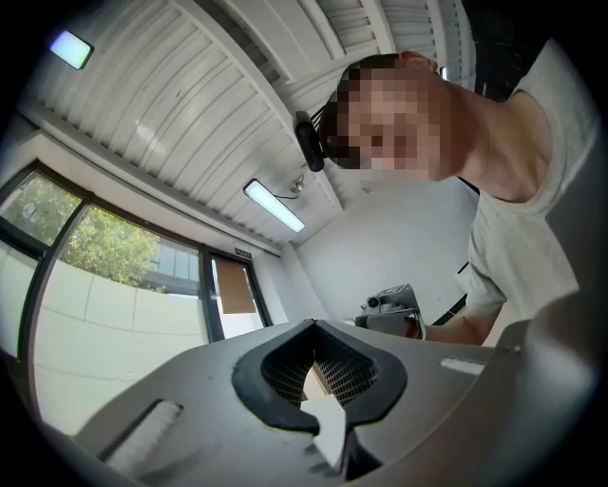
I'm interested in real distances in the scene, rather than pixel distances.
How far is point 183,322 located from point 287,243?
233.8 centimetres

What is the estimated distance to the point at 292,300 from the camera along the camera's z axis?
227.9 cm

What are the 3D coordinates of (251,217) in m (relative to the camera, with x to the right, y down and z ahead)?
(-0.864, -0.434, 2.207)

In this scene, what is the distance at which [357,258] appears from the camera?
2436 millimetres

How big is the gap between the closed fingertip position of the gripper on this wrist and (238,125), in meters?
1.879

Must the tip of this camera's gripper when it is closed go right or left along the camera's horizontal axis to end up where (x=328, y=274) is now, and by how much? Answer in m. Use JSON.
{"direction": "right", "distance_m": 0.417}

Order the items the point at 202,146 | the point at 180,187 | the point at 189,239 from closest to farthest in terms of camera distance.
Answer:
1. the point at 202,146
2. the point at 180,187
3. the point at 189,239

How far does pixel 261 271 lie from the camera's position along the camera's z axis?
237.6cm

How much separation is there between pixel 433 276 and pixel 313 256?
7.003 feet

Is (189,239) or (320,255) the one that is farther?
(320,255)

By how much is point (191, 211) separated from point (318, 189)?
194.9cm

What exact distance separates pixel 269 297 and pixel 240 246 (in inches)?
36.43

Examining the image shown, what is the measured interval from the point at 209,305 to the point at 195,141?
179.2cm

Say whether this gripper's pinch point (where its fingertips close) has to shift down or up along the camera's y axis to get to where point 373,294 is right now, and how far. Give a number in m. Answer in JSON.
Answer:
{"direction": "down", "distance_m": 0.750}

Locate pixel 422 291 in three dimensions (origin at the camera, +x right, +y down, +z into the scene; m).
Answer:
(1.783, 0.720, 1.774)

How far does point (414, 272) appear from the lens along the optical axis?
1.919 meters

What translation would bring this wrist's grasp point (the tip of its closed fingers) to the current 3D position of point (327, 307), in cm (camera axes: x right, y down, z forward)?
(37.7, 104.9, 224.9)

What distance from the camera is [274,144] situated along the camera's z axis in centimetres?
153.7

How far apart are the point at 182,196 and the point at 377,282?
3040 mm

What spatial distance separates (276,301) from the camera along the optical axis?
203.6 centimetres

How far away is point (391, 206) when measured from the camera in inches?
95.28

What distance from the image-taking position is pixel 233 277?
1981 mm

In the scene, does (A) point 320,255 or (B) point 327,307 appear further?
(A) point 320,255

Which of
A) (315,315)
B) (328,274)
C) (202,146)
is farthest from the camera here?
(328,274)

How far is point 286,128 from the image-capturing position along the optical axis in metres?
1.405

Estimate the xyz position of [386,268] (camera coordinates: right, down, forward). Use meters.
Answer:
(1.325, 0.400, 2.152)
